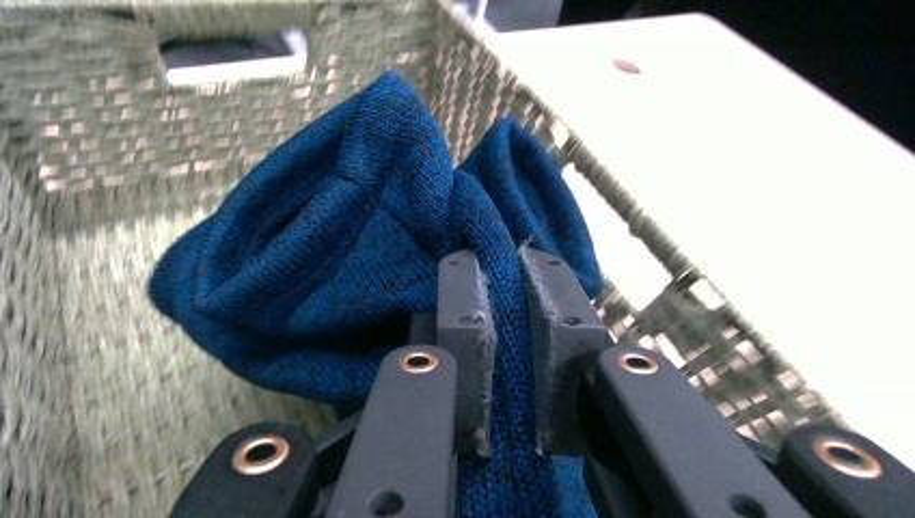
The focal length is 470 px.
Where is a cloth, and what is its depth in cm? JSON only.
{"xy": [294, 283], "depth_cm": 11.4}
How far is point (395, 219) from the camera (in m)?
0.122
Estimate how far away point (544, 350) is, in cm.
8.6
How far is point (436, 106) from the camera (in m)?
0.341
